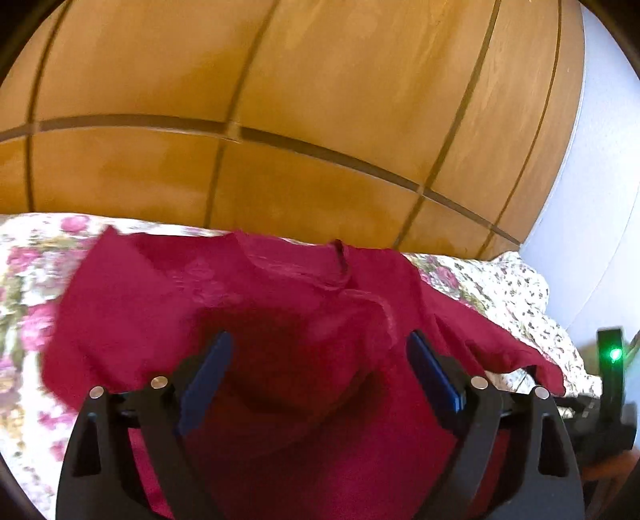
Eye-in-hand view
- Work out how far the wooden panelled headboard located at (280, 120) is from the camera's viewpoint. (in m) Just the number.
= 0.320
- What's the depth to the dark red long-sleeved shirt located at (160, 304) in m? Just the number.
= 0.159
- How far into the scene is point (318, 114), counting from the camera in m? Just the number.
= 0.329
